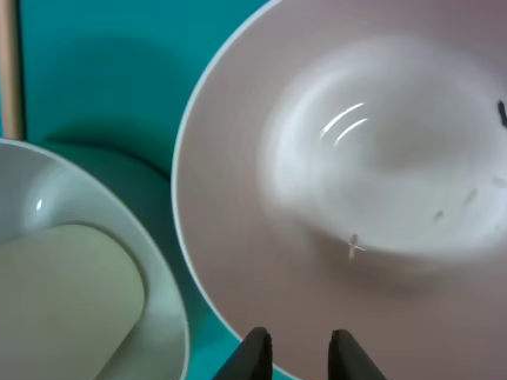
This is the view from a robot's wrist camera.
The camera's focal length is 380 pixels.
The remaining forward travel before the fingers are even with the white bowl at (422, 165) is 0.057 m.
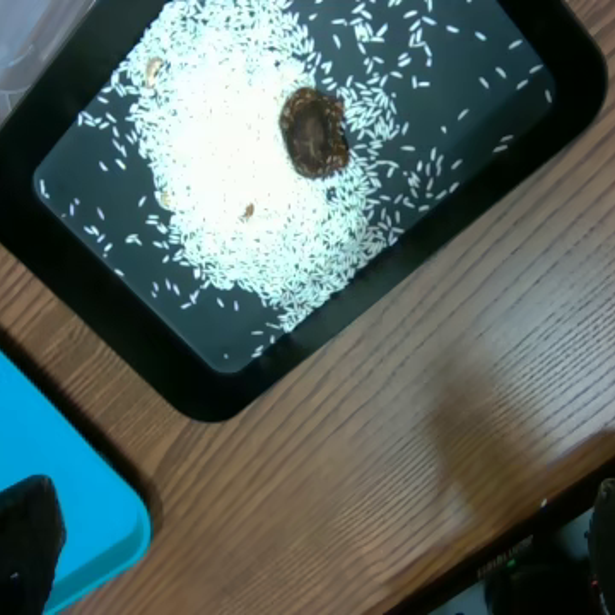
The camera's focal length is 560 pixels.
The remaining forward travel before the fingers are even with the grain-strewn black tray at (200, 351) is 0.228 m.
